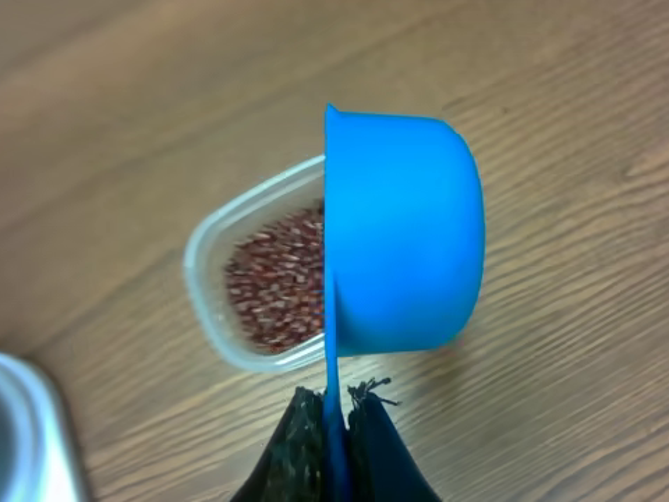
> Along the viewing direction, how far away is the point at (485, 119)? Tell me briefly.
The estimated depth of the point at (485, 119) from the camera is 374 mm.
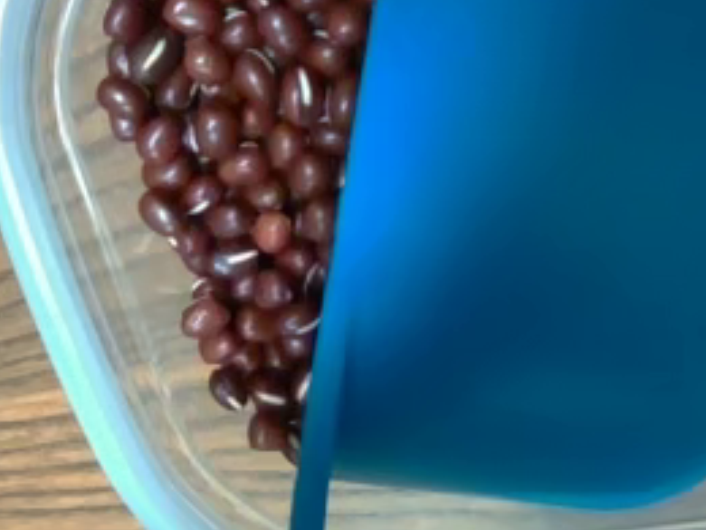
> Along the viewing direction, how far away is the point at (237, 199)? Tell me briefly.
The estimated depth of the point at (237, 199) from the camera is 123 mm.
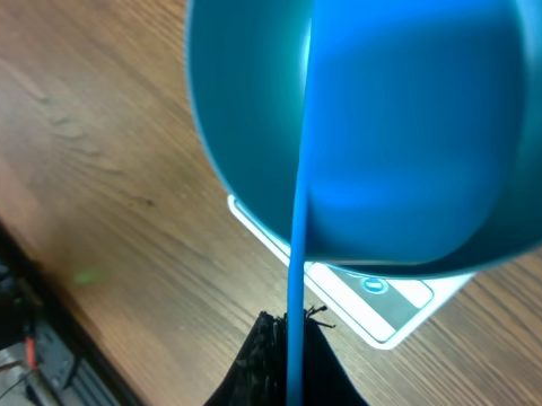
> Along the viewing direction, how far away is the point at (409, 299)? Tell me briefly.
The estimated depth of the point at (409, 299) from the camera is 209 mm.
